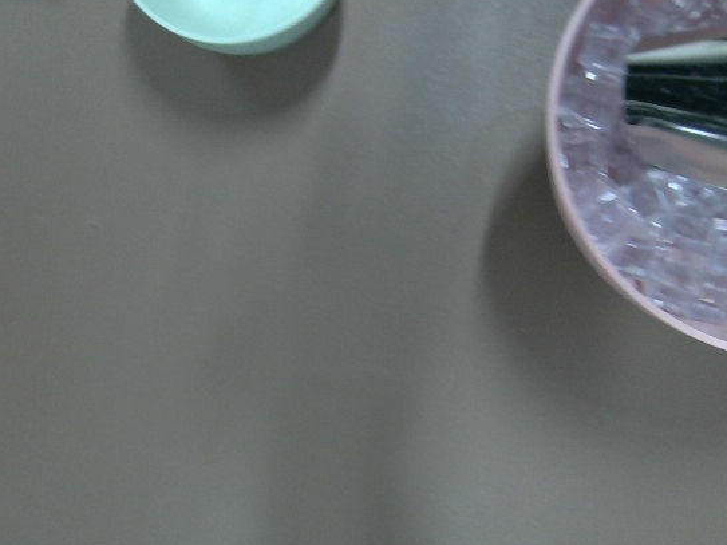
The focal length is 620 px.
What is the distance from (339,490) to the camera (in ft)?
1.131

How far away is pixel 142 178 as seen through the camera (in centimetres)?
37.2

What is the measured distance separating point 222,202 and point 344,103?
9.2cm

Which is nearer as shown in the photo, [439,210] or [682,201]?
[682,201]

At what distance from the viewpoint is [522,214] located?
349mm

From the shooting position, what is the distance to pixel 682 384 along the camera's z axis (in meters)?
0.333

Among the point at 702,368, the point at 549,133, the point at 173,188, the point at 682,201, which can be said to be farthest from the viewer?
the point at 173,188

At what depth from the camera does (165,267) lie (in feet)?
1.200

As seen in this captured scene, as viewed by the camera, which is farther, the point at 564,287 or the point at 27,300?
the point at 27,300

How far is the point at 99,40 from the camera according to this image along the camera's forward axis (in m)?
0.383

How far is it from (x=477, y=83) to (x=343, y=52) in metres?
0.080

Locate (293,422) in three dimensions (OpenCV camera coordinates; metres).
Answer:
(-0.040, 0.086, 0.351)

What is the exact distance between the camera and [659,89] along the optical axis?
0.262 m

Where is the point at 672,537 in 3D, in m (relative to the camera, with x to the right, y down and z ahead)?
(0.165, 0.142, 0.326)

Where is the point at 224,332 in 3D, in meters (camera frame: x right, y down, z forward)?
(-0.081, 0.035, 0.359)

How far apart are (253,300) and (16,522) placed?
0.632ft

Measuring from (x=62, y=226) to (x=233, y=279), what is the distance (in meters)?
0.111

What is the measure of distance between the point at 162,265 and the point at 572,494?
26.5 cm

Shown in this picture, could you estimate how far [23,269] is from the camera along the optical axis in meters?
0.374

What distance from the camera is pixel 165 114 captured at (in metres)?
0.374

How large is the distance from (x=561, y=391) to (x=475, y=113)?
164 mm

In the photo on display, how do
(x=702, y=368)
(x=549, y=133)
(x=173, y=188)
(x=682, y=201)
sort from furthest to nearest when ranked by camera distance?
1. (x=173, y=188)
2. (x=702, y=368)
3. (x=682, y=201)
4. (x=549, y=133)

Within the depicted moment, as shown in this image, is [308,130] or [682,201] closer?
[682,201]
